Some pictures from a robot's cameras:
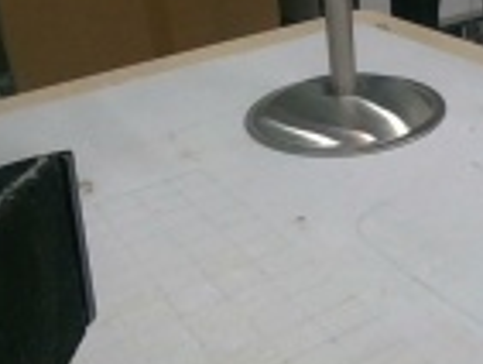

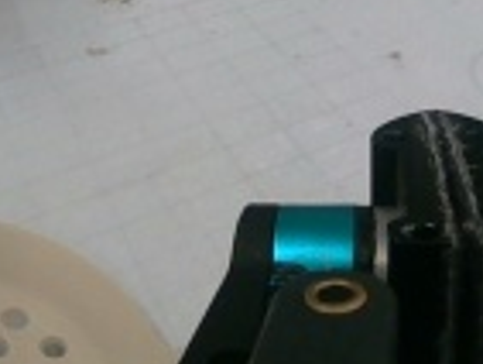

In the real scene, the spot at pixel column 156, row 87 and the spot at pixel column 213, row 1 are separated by 7.7 cm, point to point.
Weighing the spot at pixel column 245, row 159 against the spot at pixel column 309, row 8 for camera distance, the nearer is the spot at pixel column 245, row 159.
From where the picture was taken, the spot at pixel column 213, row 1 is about 37.8 cm away.
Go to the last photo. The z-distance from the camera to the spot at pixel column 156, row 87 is 32.4 cm.
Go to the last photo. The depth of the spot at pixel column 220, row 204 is 26.4 cm.
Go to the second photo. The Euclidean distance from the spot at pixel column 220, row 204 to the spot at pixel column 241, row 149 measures 3.0 cm.
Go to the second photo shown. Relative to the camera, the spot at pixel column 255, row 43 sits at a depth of 34.2 cm.
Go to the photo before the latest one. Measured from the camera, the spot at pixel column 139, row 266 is 40.5 cm away.
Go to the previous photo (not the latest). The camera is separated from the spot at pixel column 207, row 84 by 65.0 cm.
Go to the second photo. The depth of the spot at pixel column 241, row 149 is 28.5 cm.
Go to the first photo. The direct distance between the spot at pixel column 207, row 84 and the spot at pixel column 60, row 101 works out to 12.3 cm.
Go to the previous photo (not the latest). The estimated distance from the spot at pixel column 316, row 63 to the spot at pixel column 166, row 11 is 146.8 cm.
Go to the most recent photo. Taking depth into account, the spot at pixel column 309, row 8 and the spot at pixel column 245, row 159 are 11.6 cm apart.
